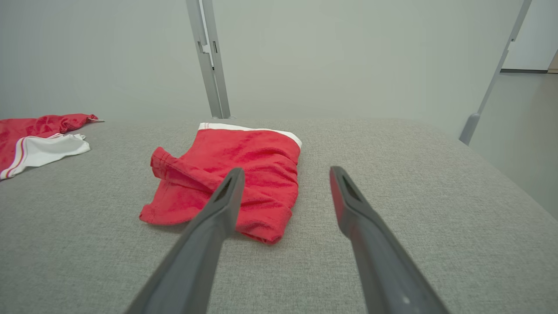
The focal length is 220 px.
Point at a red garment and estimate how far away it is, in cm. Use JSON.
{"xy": [262, 151], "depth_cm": 28.2}
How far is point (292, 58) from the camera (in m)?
0.718
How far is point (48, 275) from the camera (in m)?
0.196
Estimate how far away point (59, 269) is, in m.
0.201
